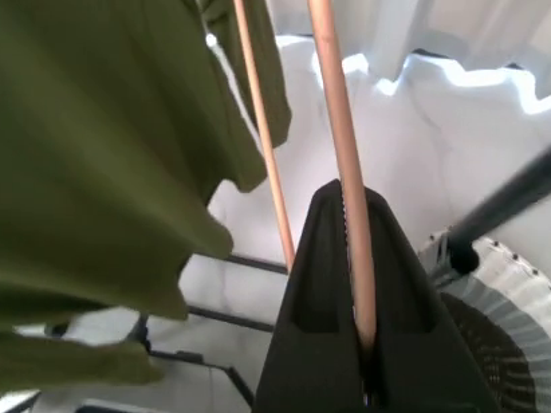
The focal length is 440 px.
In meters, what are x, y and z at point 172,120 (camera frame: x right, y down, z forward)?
(-0.100, -0.085, 0.432)

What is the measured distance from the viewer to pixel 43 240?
1.136 ft

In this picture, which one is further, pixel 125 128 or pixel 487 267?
pixel 487 267

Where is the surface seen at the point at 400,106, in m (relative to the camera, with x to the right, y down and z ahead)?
(0.349, -0.281, 1.190)

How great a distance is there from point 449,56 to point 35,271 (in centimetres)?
114.2

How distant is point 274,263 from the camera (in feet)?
3.521

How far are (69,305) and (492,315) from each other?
75.1 centimetres

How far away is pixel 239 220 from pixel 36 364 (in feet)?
2.365

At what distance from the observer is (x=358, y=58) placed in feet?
3.959

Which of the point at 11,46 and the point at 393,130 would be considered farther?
the point at 393,130

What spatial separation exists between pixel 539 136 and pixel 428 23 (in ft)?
1.461

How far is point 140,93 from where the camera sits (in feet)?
1.208

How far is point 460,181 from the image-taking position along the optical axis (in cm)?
111.8

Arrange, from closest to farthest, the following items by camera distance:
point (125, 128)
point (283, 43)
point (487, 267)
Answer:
point (125, 128), point (487, 267), point (283, 43)

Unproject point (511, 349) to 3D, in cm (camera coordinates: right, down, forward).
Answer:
(47.7, 28.9, 83.4)

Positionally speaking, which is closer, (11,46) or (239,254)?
(11,46)

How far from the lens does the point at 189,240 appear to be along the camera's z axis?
55.0cm

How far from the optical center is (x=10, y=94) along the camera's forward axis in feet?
0.842

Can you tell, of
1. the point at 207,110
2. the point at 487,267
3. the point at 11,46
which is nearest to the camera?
the point at 11,46

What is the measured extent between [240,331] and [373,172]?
0.530m

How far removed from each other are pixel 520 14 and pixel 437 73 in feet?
0.903

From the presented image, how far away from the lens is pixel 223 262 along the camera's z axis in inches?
42.89

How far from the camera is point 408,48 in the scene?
1065 millimetres
